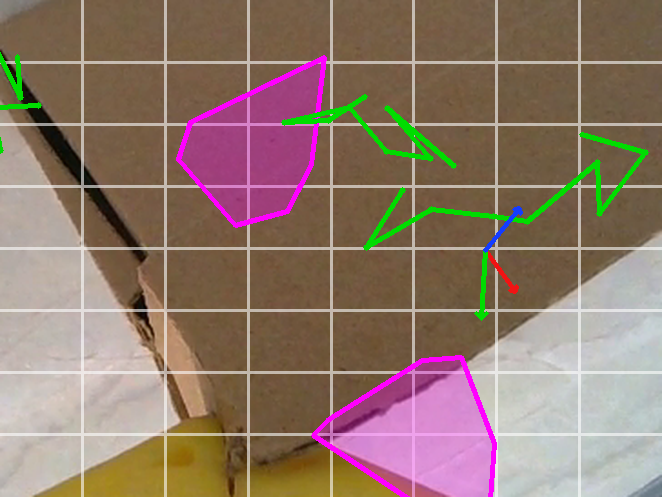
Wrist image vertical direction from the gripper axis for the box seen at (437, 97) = up
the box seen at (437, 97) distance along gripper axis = 44mm
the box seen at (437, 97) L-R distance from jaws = right 34mm
